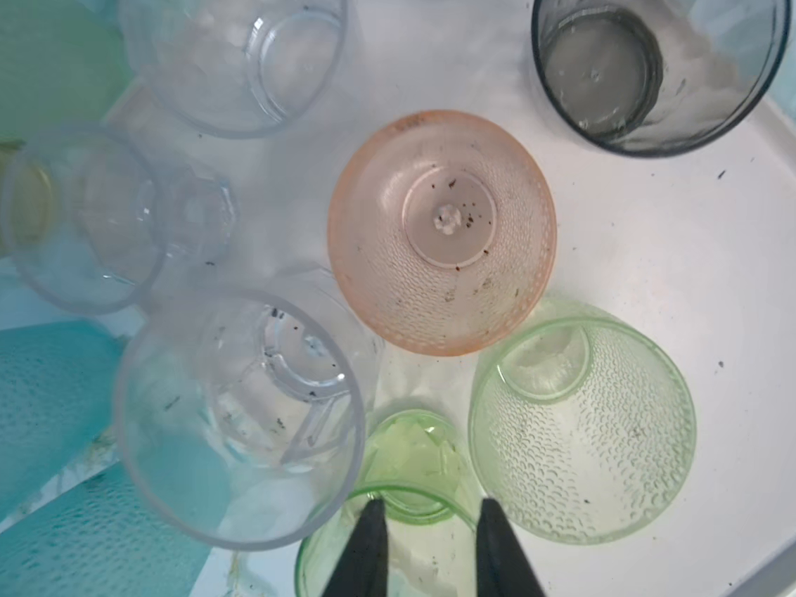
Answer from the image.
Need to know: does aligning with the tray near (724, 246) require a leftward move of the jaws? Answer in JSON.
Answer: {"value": false}
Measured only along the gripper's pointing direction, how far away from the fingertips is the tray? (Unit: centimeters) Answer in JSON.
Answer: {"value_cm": 13.4}
